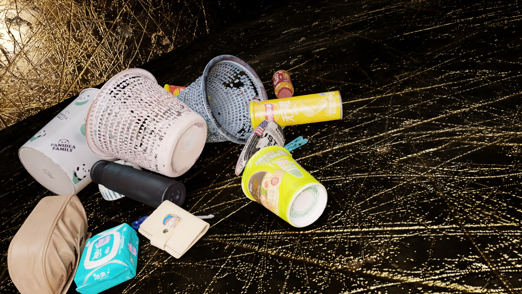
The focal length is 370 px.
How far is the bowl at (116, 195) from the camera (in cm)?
96.1
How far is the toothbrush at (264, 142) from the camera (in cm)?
90.5
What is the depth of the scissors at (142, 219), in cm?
72.9
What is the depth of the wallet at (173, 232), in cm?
69.1
